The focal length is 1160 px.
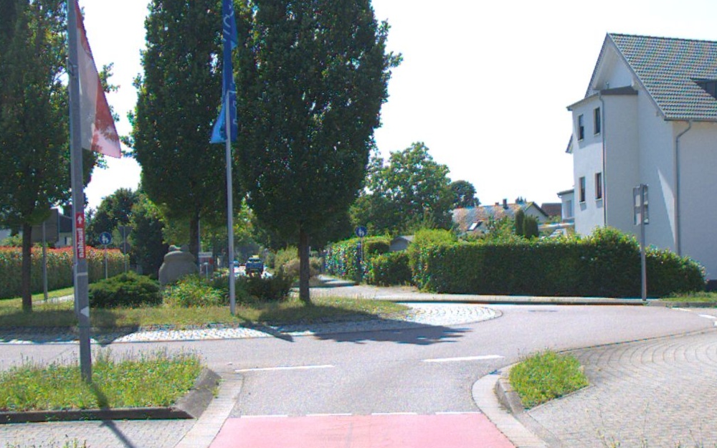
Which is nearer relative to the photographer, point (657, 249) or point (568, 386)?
point (568, 386)

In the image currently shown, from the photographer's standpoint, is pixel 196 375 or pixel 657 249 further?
pixel 657 249

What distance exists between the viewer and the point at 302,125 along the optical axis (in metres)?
27.5

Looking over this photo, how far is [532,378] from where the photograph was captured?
1374 cm

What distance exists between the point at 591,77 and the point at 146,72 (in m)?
27.3

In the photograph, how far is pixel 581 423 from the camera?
1134 cm

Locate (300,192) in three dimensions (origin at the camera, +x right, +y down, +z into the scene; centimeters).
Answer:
(-138, -71, 2759)

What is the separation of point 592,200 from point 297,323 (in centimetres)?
3062

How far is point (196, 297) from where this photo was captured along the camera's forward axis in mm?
28440

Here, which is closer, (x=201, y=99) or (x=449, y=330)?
(x=449, y=330)

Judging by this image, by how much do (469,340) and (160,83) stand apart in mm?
16568

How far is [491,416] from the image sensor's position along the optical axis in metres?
12.1

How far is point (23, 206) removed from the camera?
2829cm

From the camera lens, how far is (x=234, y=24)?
27180 mm

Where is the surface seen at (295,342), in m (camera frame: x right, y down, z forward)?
(-1.16, 2.09, 21.46)

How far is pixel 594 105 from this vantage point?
173 feet

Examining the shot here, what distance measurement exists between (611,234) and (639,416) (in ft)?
108

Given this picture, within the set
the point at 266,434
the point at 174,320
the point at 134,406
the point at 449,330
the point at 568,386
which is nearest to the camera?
the point at 266,434

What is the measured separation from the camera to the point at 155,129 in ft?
113

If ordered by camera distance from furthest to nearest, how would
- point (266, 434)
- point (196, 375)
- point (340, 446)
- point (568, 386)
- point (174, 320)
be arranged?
point (174, 320)
point (196, 375)
point (568, 386)
point (266, 434)
point (340, 446)

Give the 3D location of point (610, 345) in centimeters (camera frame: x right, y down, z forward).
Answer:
(426, 196, 1947)

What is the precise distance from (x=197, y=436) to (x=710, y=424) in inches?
188

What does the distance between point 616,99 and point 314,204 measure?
89.5 feet
